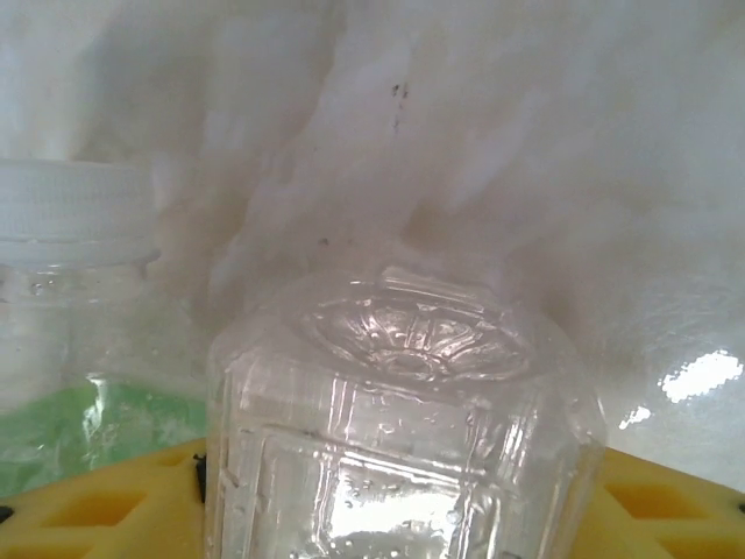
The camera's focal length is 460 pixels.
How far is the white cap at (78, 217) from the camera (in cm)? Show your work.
Real size ~ 2.9 cm
Endpoints: (78, 163), (78, 266)
Apparent size = 266 - 163 = 103 px
Distance from the camera = focal length * real size / apparent size = 460 * 2.9 / 103 = 13.0 cm
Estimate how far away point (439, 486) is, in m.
0.068
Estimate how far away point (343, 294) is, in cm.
11.5
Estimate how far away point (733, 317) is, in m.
0.096
